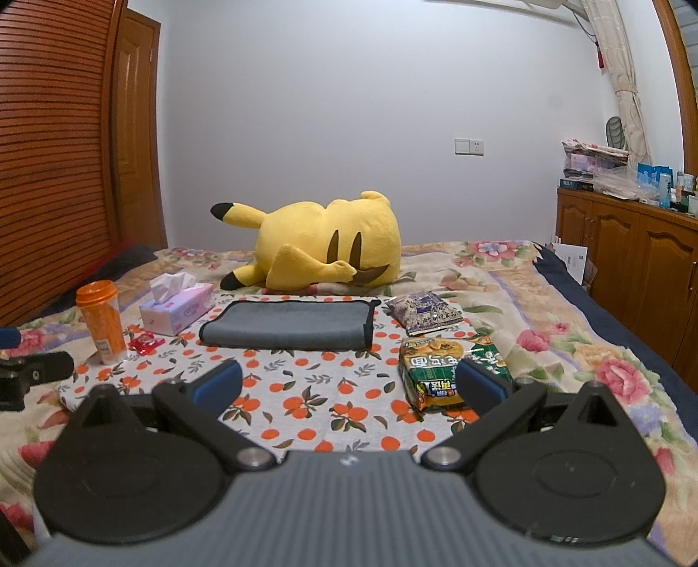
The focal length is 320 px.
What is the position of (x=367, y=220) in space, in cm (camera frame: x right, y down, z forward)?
(4.3, -16.4, 78.6)

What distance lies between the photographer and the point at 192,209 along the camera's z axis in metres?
1.946

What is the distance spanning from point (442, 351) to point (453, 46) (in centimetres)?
187.6

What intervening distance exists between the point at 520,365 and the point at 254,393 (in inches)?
15.51

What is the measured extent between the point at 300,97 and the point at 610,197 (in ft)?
5.745

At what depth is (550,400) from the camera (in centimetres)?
7.9

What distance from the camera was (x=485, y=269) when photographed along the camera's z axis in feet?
3.096

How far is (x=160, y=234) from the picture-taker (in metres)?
1.921

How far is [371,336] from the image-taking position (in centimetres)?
52.2

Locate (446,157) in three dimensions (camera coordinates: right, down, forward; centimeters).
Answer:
(55.0, -73.7, 168.7)

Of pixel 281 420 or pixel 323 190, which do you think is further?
pixel 323 190

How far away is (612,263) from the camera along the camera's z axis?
1145 millimetres

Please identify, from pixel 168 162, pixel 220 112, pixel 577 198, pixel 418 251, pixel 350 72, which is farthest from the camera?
pixel 168 162

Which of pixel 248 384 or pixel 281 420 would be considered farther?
pixel 248 384

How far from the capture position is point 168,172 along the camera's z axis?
187.0 cm

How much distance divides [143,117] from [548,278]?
2.340 meters

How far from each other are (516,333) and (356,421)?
388 mm

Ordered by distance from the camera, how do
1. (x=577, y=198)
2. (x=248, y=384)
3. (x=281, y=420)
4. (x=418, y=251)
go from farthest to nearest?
(x=577, y=198)
(x=418, y=251)
(x=248, y=384)
(x=281, y=420)

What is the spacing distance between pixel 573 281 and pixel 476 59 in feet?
4.824

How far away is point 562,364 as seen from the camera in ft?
1.501

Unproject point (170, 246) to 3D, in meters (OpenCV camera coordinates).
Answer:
(-1.295, -0.291, 2.056)

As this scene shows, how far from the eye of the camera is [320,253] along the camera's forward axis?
0.804 metres

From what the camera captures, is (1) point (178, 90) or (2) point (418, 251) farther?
(1) point (178, 90)
